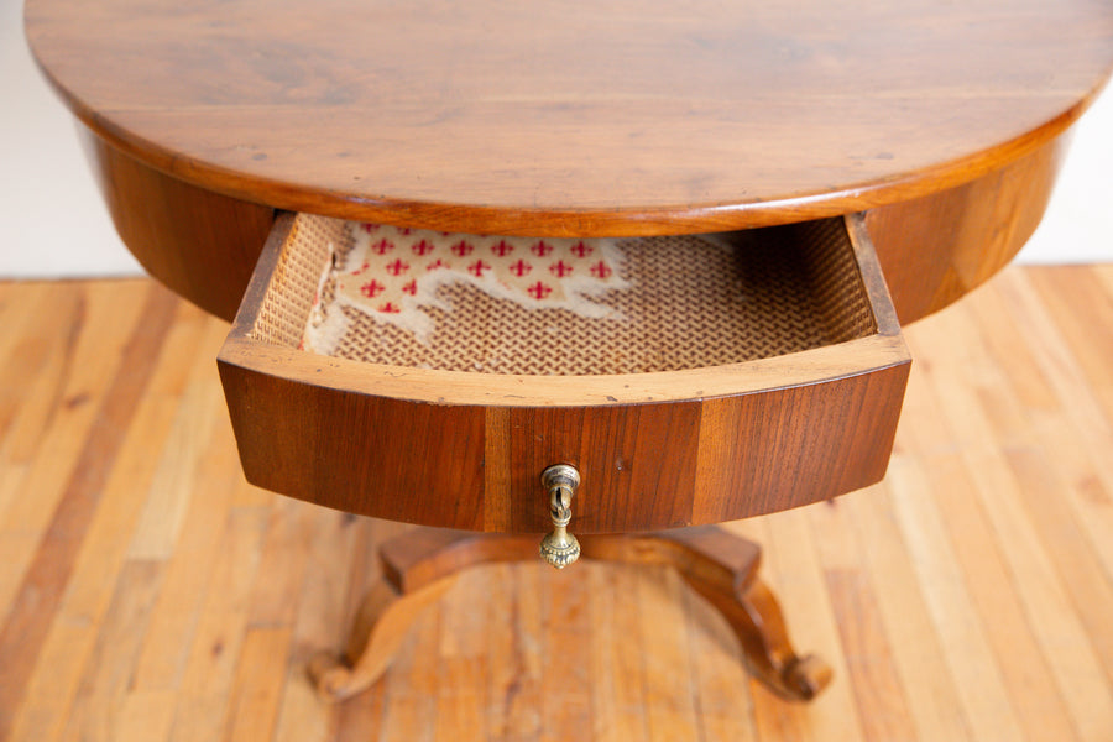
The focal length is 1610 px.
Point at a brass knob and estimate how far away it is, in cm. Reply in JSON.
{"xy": [562, 515], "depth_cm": 88.2}
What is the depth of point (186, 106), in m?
0.992
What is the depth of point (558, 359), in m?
1.034
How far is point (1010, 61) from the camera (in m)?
1.031
